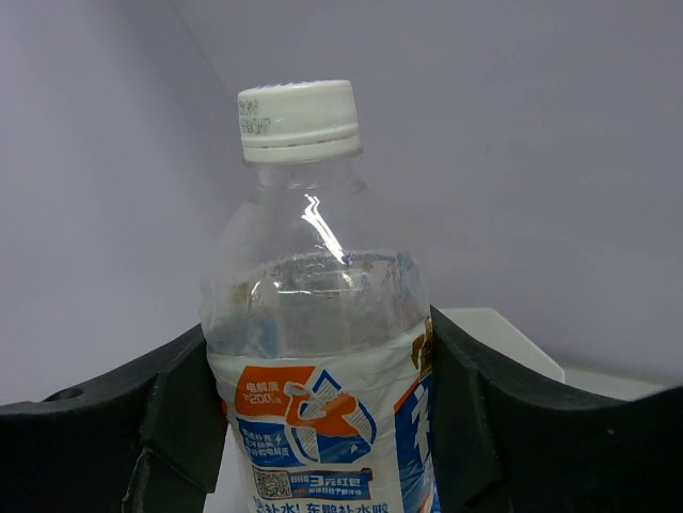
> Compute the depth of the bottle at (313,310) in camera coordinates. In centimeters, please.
9.9 cm
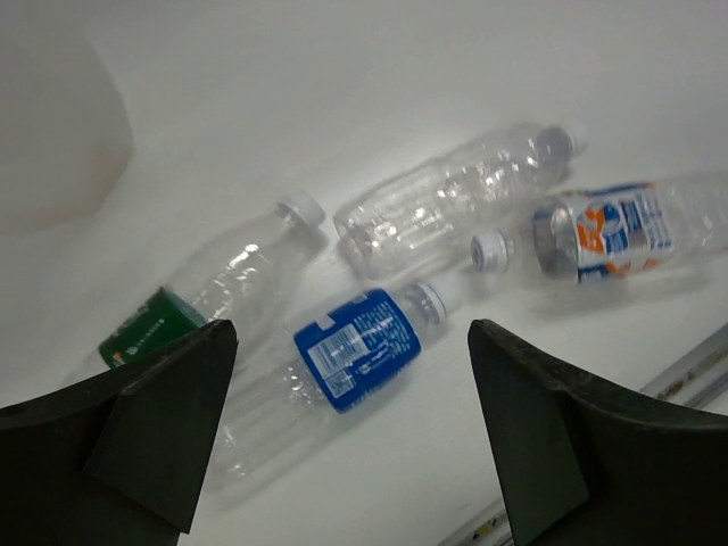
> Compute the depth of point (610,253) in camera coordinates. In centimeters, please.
29.7 cm
